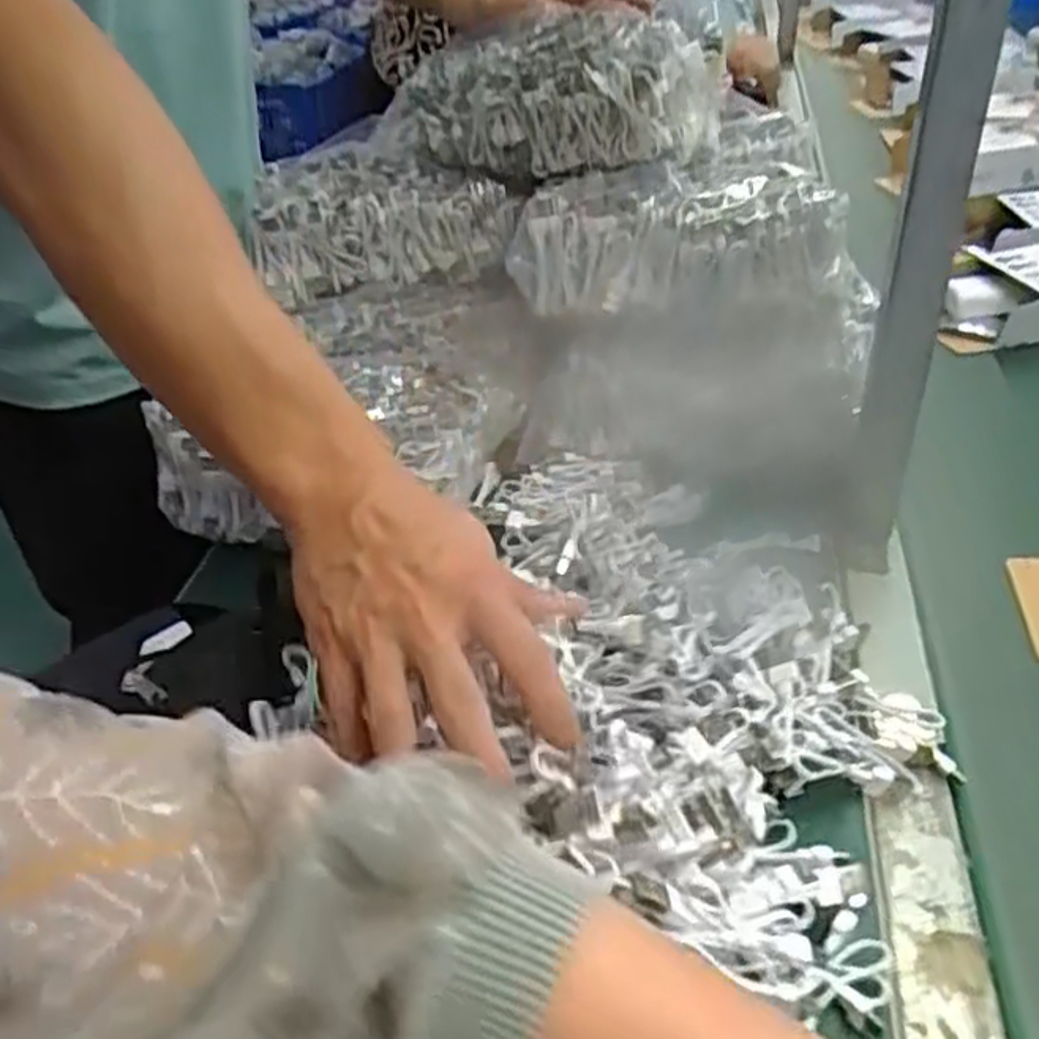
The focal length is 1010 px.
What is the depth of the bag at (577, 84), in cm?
70.5
